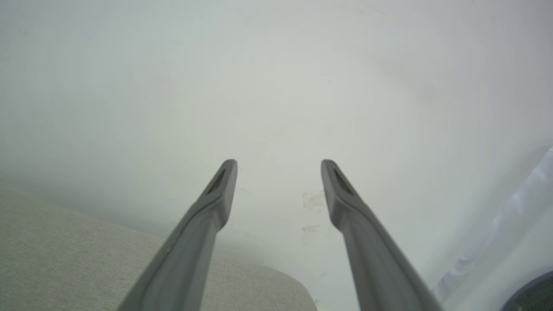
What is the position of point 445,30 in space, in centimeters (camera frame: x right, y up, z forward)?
(34.9, 25.2, 41.8)

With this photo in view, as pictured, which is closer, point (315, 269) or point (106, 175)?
point (106, 175)

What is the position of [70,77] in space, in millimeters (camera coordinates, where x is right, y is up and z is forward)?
(-418, 156, 418)

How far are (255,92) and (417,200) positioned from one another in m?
0.514

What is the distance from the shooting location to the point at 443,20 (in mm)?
409

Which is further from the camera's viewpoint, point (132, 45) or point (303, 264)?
point (303, 264)

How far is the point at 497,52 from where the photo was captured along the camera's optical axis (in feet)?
1.390

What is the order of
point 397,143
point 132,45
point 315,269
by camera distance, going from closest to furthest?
point 132,45
point 397,143
point 315,269

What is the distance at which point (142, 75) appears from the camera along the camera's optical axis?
1.396 ft

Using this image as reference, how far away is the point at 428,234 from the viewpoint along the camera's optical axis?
0.607m

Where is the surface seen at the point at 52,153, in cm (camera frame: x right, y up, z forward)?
(-51.1, -0.1, 46.7)

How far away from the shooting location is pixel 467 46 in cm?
42.6

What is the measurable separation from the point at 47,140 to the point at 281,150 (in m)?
0.527

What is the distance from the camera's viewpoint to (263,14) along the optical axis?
401mm

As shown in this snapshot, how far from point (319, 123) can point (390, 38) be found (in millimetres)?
223

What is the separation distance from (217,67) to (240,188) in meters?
0.279

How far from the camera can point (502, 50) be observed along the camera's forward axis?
0.422 meters

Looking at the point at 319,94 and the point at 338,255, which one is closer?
the point at 319,94

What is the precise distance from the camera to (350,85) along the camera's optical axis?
45.4 centimetres

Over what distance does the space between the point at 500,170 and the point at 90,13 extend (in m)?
0.991

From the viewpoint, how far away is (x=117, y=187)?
1.655 feet

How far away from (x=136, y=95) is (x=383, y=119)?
542 mm

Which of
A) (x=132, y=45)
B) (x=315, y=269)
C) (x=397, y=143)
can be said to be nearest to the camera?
(x=132, y=45)
